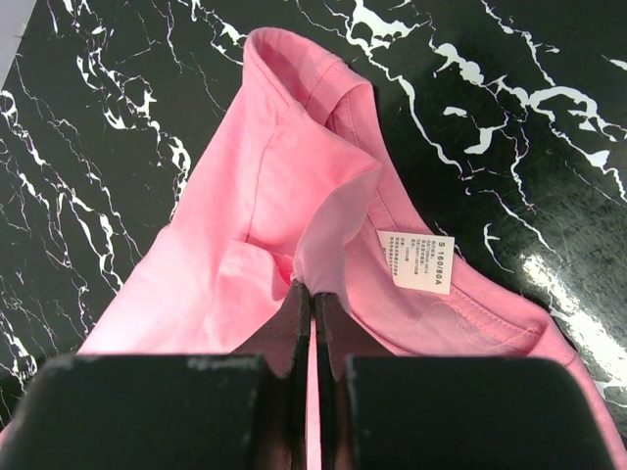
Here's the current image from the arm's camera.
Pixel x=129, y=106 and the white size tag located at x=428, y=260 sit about 25.2 centimeters from each other.
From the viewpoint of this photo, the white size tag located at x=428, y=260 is 20.4 centimeters away.
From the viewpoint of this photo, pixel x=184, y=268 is 26.8 centimeters away.
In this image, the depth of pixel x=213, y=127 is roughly 26.3 centimeters.
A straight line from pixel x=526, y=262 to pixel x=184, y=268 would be 21.2 centimeters long.
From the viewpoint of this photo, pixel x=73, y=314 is 36.8 centimeters away.
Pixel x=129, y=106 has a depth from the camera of 29.5 centimeters.
